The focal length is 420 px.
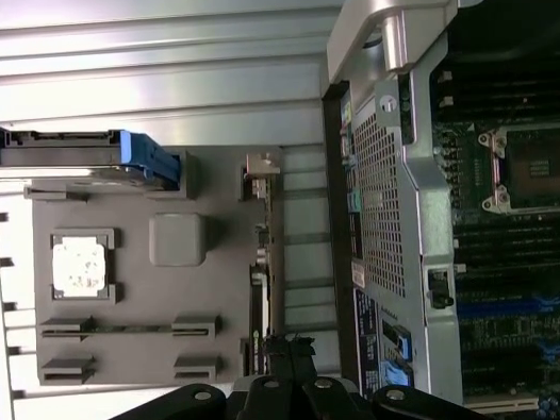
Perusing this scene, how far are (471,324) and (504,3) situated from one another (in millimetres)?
247

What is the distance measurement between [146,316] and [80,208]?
0.11m

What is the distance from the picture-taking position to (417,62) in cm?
21.8

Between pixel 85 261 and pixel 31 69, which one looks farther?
pixel 31 69

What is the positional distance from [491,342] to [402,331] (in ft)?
0.58

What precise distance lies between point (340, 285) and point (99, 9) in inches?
12.60

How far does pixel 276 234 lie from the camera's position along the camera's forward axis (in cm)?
36.7

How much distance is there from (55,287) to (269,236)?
19.3 cm

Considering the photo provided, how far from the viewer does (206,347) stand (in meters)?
0.36

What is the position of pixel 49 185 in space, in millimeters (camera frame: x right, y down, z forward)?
(-166, -18, 295)

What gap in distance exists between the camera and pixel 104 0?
1.209 feet

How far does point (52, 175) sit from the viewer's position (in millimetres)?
216

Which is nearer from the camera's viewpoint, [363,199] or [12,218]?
[363,199]

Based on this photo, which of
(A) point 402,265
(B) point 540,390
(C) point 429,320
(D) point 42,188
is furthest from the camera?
(B) point 540,390

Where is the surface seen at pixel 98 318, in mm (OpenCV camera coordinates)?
(-158, 95, 355)

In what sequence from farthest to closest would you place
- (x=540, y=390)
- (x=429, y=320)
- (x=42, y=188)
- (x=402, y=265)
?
(x=540, y=390) → (x=42, y=188) → (x=402, y=265) → (x=429, y=320)

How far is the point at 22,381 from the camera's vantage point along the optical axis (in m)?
0.36

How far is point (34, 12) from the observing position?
36.7 centimetres

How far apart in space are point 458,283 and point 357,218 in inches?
4.33

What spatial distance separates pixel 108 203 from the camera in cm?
35.8

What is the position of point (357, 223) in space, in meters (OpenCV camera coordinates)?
(0.061, 0.011, 0.333)

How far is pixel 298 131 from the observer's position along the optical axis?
373 millimetres
